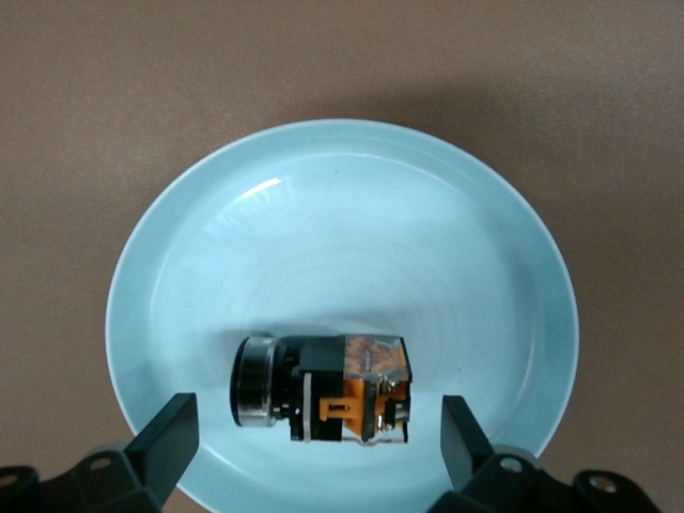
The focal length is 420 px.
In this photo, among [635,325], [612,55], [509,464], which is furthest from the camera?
[635,325]

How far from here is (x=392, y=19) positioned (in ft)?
0.490

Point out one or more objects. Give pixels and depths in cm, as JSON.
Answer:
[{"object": "pale blue plate", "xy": [193, 246], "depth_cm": 16.5}, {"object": "orange switch", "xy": [326, 390], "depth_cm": 14.8}]

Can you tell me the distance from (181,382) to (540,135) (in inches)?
7.10

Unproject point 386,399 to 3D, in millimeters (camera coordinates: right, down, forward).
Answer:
(15, 50, 150)

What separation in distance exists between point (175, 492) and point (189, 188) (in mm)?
155

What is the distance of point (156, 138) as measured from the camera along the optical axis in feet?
0.530

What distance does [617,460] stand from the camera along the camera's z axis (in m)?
0.196

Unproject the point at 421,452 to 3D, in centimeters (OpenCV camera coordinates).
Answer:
(3.5, 8.9, 19.1)

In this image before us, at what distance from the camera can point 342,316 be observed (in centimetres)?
17.5

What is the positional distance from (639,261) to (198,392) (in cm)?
19.7

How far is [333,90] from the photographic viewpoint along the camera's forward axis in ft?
0.512

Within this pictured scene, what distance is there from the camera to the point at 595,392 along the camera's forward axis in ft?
0.613

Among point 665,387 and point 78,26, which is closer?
point 78,26

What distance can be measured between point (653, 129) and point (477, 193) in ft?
0.244

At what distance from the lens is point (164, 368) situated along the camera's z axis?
0.178 meters

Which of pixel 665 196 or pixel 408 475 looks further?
pixel 408 475

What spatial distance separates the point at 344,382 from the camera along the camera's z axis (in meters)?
0.149
